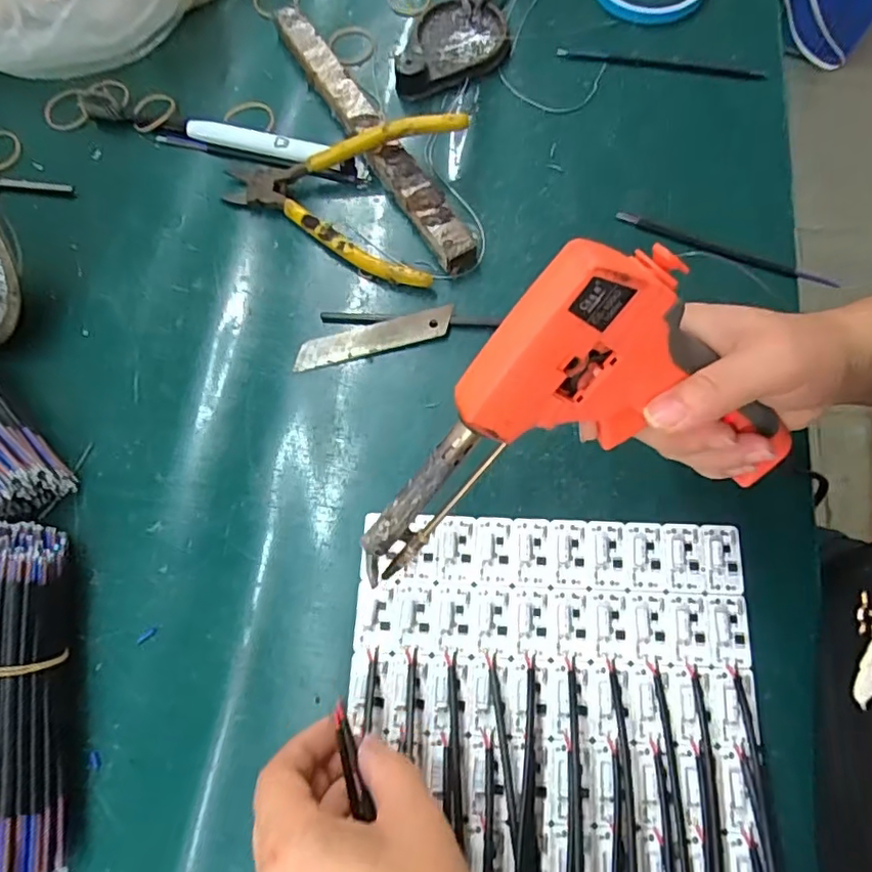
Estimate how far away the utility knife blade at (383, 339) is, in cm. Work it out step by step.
Edge pixels: (296, 358), (451, 319)
Physical size ≈ 9.5 cm
Size in the image = sqrt((451 - 296)^2 + (358 - 319)^2) = 160 px
Focal length ≈ 610 px
Depth = focal length * physical size / size in the image = 610 * 9.5 / 160 = 36.2 cm
